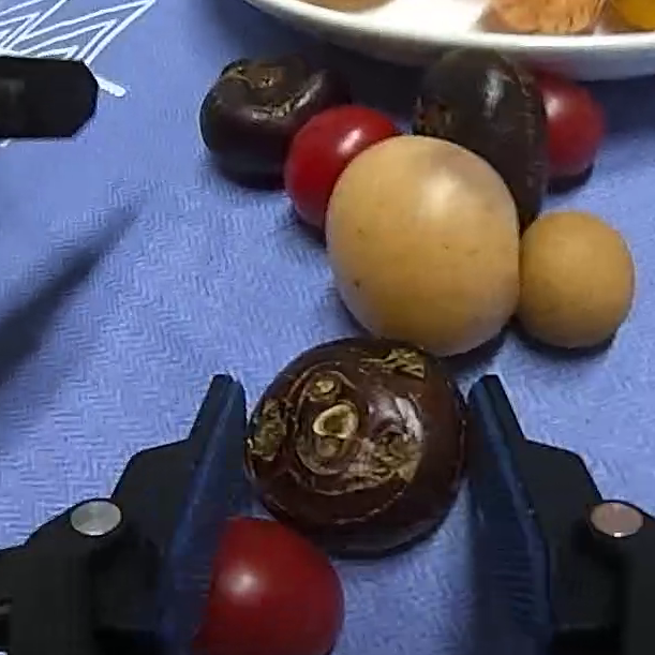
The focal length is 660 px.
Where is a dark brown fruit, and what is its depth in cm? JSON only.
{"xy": [357, 459], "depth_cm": 10.6}
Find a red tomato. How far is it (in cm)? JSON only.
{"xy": [270, 598], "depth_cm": 9.2}
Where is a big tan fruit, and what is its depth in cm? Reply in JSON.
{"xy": [423, 244], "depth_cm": 11.7}
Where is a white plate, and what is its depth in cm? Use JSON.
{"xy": [578, 53], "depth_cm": 14.9}
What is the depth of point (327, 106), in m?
0.170
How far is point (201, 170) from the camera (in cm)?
18.8
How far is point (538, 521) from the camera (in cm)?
7.9
